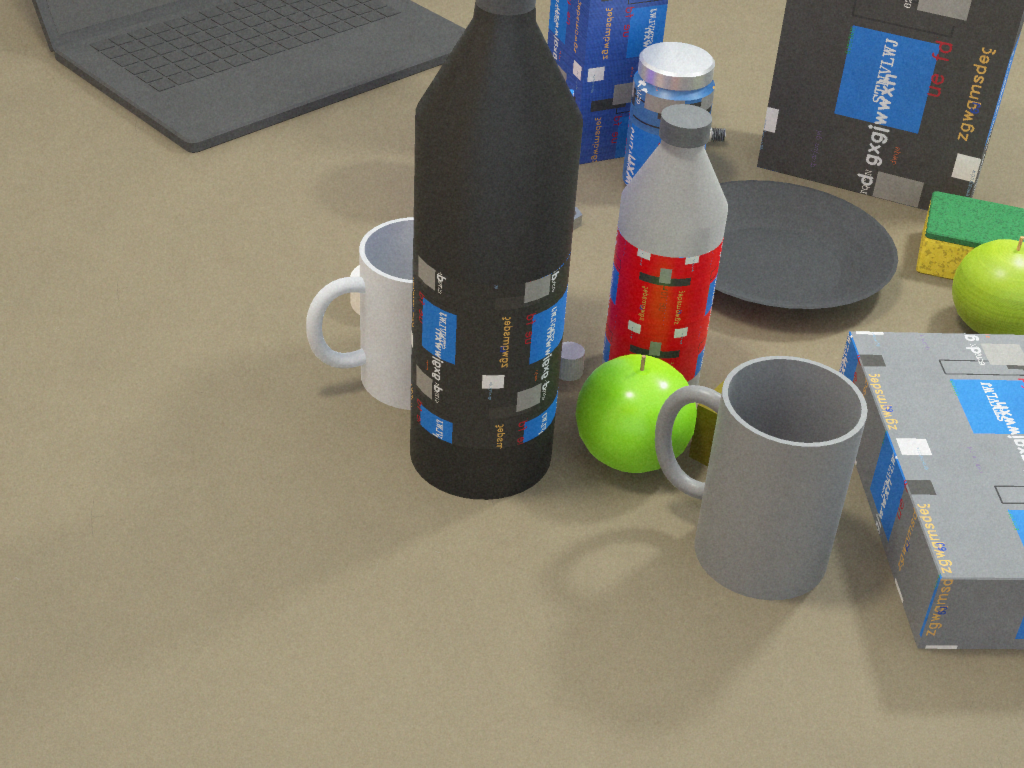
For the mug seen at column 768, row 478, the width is 11.4 centimeters.
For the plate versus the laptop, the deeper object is the laptop.
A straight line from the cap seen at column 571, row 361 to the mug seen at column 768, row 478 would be 22.3 centimeters long.
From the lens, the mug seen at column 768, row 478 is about 77.5 centimeters away.
